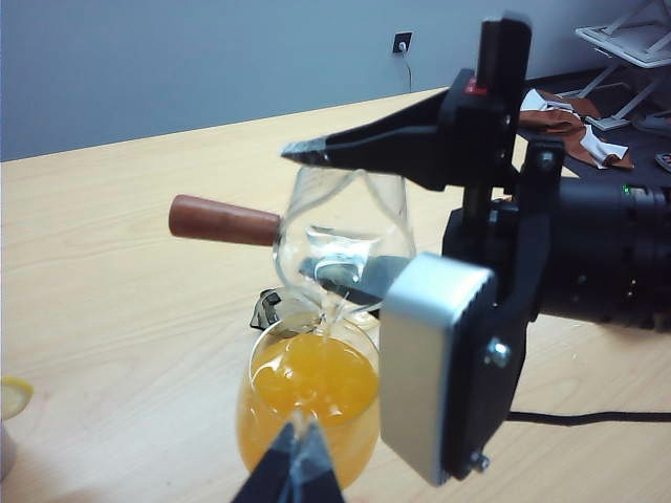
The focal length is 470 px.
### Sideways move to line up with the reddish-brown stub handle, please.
left by 5.5 centimetres

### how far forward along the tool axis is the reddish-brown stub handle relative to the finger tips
11.9 centimetres

